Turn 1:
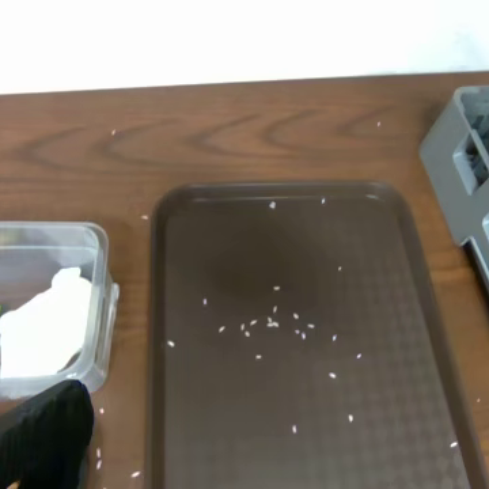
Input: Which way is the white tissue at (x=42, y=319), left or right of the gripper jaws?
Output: left
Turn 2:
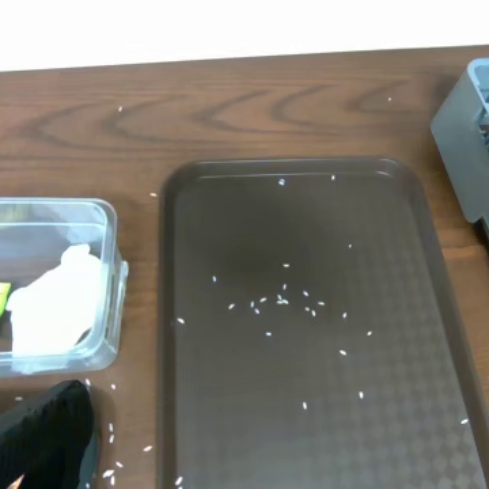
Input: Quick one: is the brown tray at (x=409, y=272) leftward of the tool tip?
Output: No.
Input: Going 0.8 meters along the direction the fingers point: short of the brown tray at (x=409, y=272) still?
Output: No.
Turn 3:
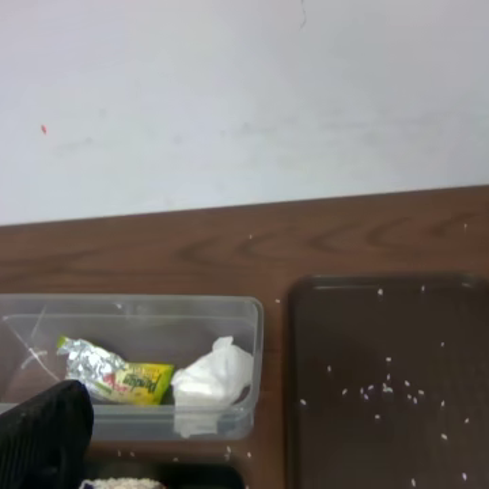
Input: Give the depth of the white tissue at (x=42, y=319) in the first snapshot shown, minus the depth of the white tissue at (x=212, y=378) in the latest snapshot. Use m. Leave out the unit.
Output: -0.11
